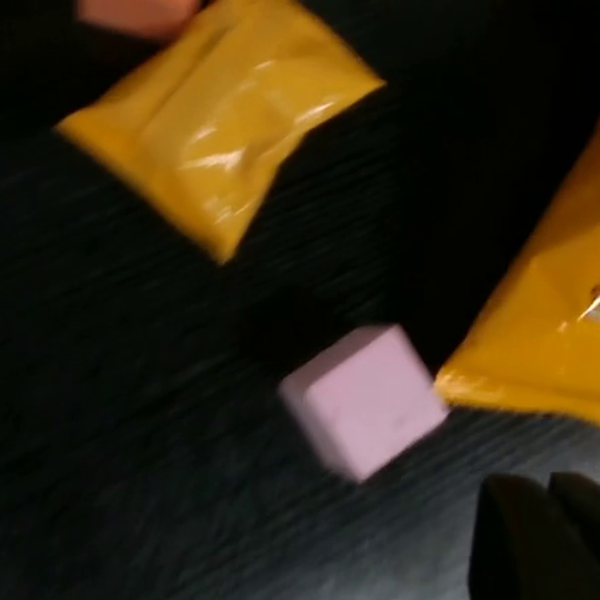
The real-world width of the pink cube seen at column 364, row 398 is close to 4.9 cm.
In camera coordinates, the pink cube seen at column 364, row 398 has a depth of 26.0 cm.
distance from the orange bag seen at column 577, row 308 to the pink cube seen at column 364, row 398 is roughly 8.0 cm
